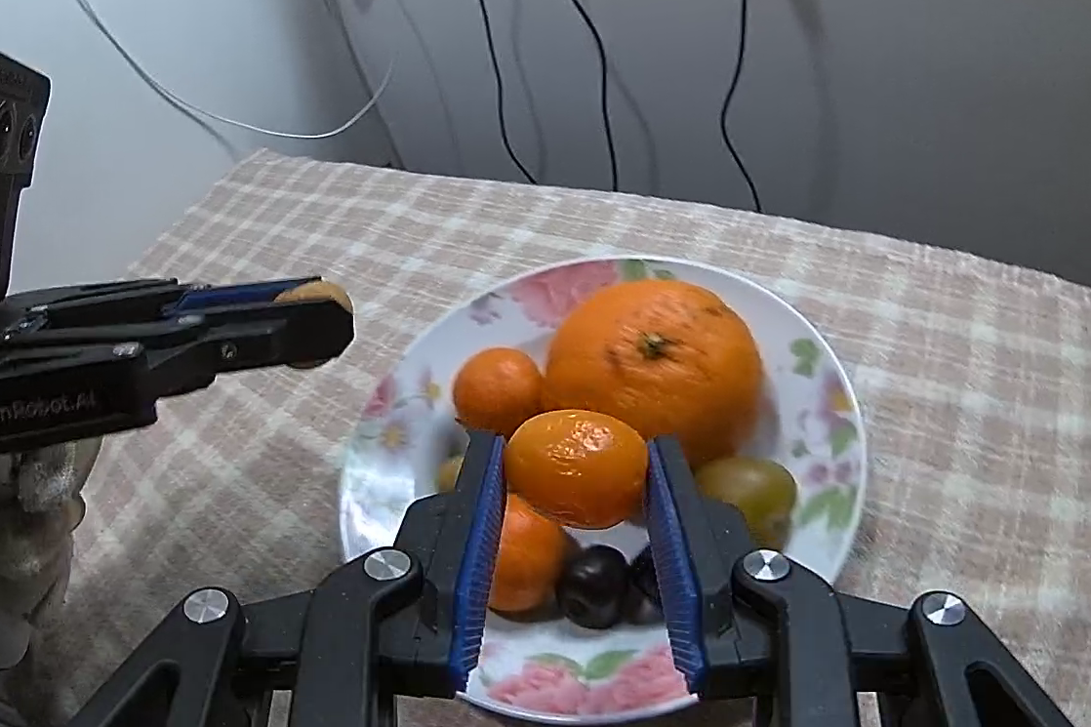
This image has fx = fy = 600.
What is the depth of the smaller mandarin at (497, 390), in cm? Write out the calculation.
Physical size ~ 3.4 cm
Edges: (458, 421), (534, 362)
Apparent size = sqrt((534 - 458)**2 + (421 - 362)**2) = 96 px
Depth = focal length * physical size / apparent size = 600 * 3.4 / 96 = 21.2 cm
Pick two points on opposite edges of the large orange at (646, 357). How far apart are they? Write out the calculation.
Physical size ~ 6.8 cm
Edges: (561, 323), (761, 404)
Apparent size = sqrt((761 - 561)**2 + (404 - 323)**2) = 216 px
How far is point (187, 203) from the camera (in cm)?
48.4
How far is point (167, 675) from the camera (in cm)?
5.2
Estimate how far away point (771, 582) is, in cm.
7.4
